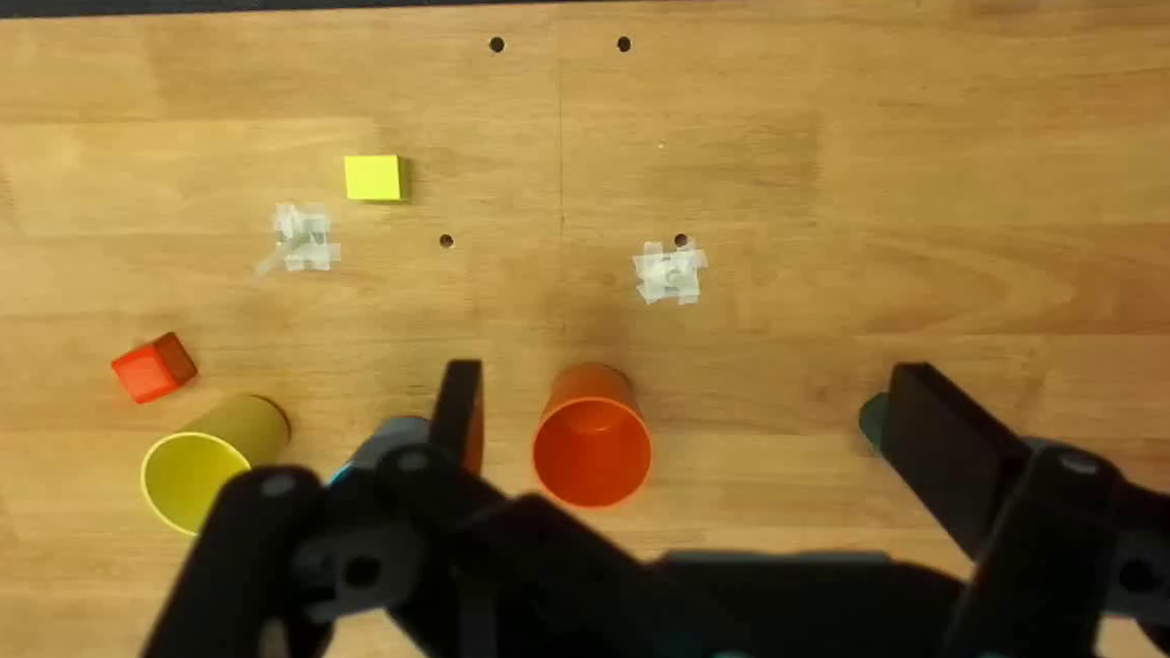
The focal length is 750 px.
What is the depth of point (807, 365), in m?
0.53
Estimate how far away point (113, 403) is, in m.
0.57
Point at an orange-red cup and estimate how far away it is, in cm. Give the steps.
Location: (592, 449)
Edges: (542, 418), (651, 457)
Apparent size = √((651 − 542)² + (457 − 418)²) = 116 px
True size ≈ 8.3 cm
Distance = focal length × true size ÷ apparent size = 750 × 8.3 ÷ 116 = 53.7 cm
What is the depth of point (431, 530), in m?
0.10
